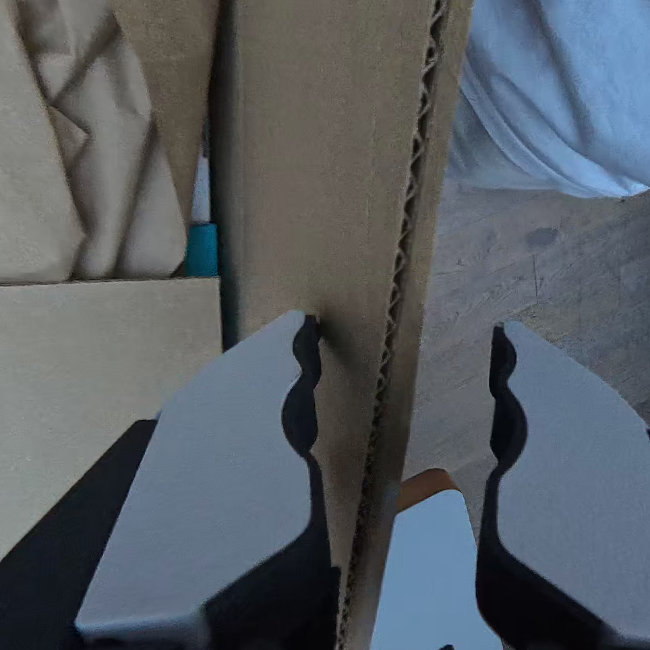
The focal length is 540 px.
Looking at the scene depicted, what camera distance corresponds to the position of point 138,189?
266mm

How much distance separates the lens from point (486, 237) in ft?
4.567

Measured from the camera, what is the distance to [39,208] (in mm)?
243

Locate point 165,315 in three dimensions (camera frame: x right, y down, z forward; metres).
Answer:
(-0.073, -0.002, 0.276)

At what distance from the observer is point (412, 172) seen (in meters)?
0.100

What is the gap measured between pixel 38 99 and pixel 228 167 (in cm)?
7.0

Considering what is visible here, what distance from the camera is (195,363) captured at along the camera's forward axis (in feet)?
0.958

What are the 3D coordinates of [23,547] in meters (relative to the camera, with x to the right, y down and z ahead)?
(-0.037, 0.029, 0.074)

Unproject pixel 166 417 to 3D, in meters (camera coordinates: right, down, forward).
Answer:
(-0.026, 0.016, 0.096)

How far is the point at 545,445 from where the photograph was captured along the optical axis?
0.270ft

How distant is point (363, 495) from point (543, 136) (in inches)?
9.32

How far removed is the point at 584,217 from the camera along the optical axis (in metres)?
1.447

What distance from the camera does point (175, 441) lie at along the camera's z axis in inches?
3.54

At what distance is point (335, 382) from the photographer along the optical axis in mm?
135
